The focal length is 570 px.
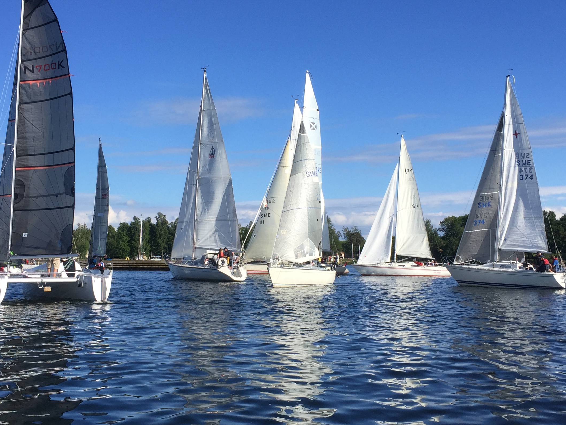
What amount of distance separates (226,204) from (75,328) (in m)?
28.4

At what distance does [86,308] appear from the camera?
23396mm

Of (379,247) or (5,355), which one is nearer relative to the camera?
(5,355)

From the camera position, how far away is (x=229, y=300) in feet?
94.9

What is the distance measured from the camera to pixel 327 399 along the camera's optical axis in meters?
9.46

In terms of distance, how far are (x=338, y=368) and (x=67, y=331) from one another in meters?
8.77

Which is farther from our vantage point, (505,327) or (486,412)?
(505,327)

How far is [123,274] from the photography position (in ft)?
234

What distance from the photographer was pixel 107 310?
2323cm

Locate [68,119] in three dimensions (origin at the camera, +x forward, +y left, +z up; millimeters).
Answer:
(24523, 9402, 4047)

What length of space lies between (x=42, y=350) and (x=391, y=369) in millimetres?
8026

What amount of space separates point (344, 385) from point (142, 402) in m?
3.69

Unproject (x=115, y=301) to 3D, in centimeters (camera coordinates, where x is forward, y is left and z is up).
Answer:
(2805, 840, -446)

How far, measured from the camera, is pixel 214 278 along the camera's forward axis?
44.6 meters

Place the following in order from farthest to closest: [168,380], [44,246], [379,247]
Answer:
1. [379,247]
2. [44,246]
3. [168,380]

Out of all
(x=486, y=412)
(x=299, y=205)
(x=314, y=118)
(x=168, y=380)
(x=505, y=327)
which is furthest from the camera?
(x=314, y=118)

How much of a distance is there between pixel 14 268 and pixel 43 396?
17.8m

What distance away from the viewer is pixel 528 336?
17.4 meters

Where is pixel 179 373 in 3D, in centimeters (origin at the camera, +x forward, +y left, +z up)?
(1128, 207, -322)

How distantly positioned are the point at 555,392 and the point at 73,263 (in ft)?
70.1

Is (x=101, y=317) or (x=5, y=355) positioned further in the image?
(x=101, y=317)

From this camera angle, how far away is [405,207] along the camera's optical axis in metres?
61.9

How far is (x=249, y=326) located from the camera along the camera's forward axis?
18.9 metres
